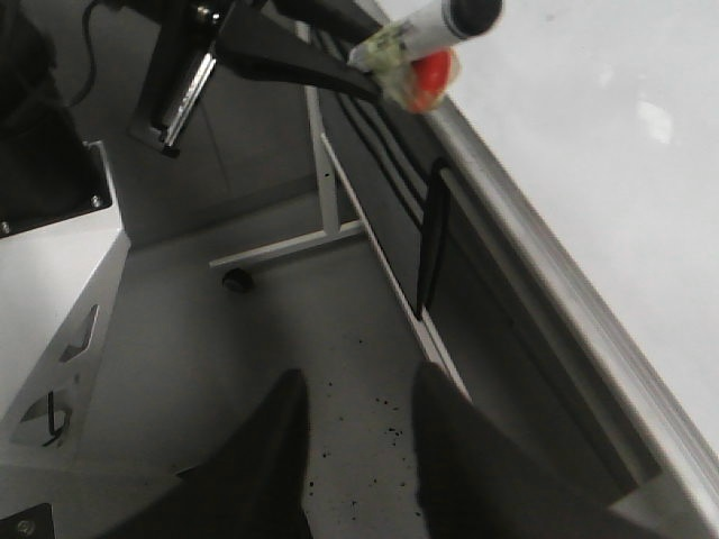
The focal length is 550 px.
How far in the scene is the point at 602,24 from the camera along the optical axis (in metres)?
0.295

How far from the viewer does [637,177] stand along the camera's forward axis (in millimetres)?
271

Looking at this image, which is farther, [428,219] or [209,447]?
[209,447]

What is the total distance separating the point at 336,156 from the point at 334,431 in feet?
1.839

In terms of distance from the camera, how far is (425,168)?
52.8 centimetres

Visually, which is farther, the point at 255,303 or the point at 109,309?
the point at 255,303

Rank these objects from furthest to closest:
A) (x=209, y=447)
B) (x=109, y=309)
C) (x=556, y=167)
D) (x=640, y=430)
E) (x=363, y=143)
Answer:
1. (x=209, y=447)
2. (x=363, y=143)
3. (x=109, y=309)
4. (x=556, y=167)
5. (x=640, y=430)

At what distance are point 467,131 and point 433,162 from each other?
0.151 m

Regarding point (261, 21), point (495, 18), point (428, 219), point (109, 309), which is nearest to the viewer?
point (495, 18)

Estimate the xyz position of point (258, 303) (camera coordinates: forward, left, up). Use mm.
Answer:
(1310, 251, -110)

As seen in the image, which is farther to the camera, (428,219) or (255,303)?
(255,303)

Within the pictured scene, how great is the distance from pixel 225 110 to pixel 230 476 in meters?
1.165

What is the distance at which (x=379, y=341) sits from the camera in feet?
4.075

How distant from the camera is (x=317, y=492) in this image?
1062 millimetres

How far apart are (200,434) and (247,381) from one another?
14.0 centimetres

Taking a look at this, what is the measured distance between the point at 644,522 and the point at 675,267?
13.4 cm

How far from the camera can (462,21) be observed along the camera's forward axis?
158mm

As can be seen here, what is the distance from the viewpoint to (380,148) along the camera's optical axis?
65.2 cm

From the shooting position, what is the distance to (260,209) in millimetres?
1429

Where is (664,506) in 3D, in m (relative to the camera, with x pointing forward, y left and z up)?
(0.254, -0.138, -0.114)

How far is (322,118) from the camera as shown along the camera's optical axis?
97.3 centimetres

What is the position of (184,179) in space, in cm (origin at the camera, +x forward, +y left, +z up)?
(126.8, 41.2, 18.1)

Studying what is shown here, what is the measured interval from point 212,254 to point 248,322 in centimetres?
22.6
